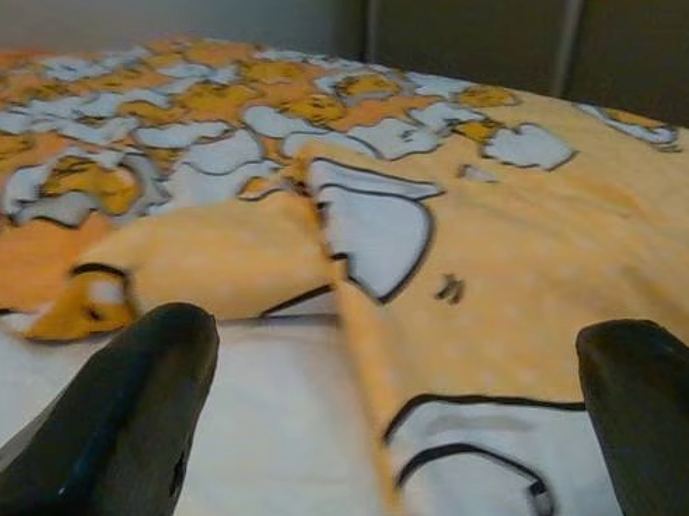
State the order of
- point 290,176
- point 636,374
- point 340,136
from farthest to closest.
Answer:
point 340,136
point 290,176
point 636,374

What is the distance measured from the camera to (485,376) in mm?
321

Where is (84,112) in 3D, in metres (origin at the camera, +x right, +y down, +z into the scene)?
(-0.346, -0.194, 0.765)

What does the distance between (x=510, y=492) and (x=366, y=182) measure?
247 millimetres

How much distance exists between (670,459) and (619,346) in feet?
0.07

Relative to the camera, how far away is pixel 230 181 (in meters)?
0.56

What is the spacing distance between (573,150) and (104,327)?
1.758 ft

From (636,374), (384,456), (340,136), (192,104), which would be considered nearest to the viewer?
(636,374)

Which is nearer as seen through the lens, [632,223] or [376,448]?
[376,448]

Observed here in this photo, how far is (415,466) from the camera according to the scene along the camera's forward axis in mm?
271

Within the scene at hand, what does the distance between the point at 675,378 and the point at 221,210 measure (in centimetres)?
39.4

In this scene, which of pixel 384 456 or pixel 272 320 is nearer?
pixel 384 456

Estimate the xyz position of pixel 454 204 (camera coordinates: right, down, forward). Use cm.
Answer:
(8.1, -3.8, 41.8)

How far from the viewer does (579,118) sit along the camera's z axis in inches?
30.60

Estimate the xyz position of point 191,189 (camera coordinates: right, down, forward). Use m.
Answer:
(-0.147, -0.065, 0.549)

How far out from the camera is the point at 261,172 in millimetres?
586

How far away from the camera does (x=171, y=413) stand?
0.08m

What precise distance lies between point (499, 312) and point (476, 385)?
58 millimetres

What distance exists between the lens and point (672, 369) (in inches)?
2.97

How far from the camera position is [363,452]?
0.976 ft

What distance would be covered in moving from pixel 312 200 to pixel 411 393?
0.604ft

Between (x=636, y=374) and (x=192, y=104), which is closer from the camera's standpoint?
(x=636, y=374)

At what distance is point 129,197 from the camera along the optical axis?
528 mm
